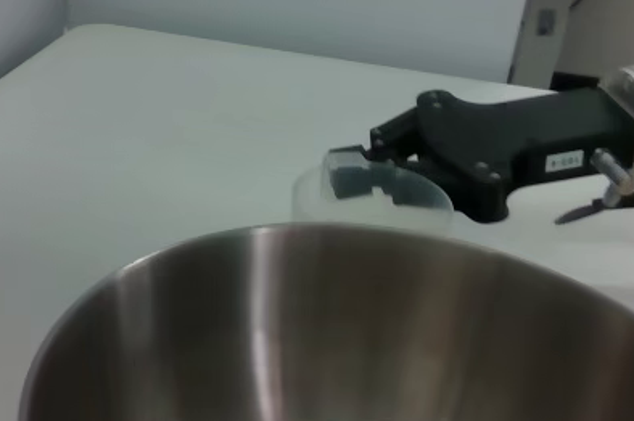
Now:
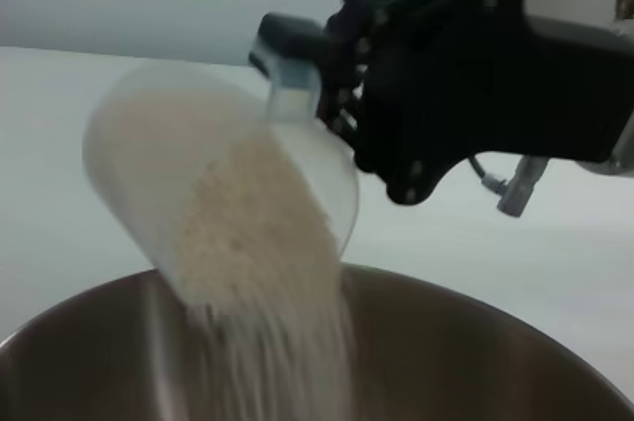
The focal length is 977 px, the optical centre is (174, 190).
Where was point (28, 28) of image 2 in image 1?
[134, 5]
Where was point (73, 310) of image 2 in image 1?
[182, 255]
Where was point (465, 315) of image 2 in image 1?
[568, 296]
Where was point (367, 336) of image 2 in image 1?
[465, 310]
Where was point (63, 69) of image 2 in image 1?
[166, 47]
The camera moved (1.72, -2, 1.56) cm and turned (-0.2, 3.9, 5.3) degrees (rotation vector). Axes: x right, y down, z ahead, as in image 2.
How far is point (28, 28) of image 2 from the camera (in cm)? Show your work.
Same point in image 1: (134, 5)
Lens distortion: small
Without the rotation = (134, 5) rotated by (0.2, -3.9, -5.3) degrees = (50, 8)
Disparity in x = 50 - 28 = 22 px
Pixels from centre = 50 - 174 = -124 px
Depth = (focal length · move right - pixels from centre · move ahead) / disparity = (977 · 1.72 - (-124) · 1.56) / 22 = (1680.44 - (-193.44)) / 22 = 1873.88 / 22 = 85.2 cm
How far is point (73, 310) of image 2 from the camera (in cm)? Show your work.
Same point in image 1: (182, 255)
Lens distortion: small
Without the rotation = (182, 255) rotated by (0.2, -3.9, -5.3) degrees = (121, 254)
Disparity in y = 254 - 310 = -56 px
Pixels from centre = 254 - 190 = 64 px
Depth = (focal length · move down - pixels from centre · move ahead) / disparity = (977 · (-2) - 64 · 1.56) / (-56) = (-1954 - 99.84) / (-56) = -2053.84 / (-56) = 36.7 cm
